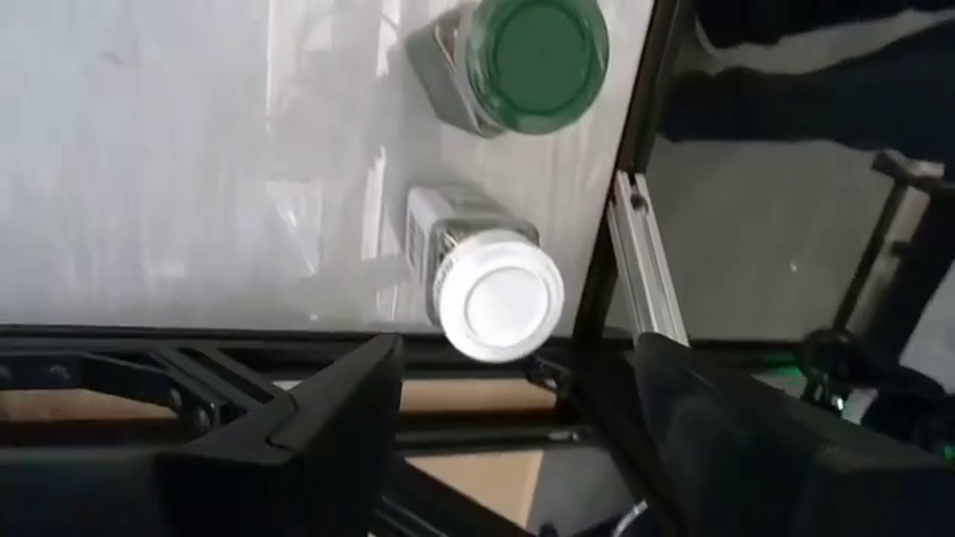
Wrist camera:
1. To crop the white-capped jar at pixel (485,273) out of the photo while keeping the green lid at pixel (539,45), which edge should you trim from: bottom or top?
bottom
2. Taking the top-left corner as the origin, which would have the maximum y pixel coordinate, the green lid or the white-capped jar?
the white-capped jar
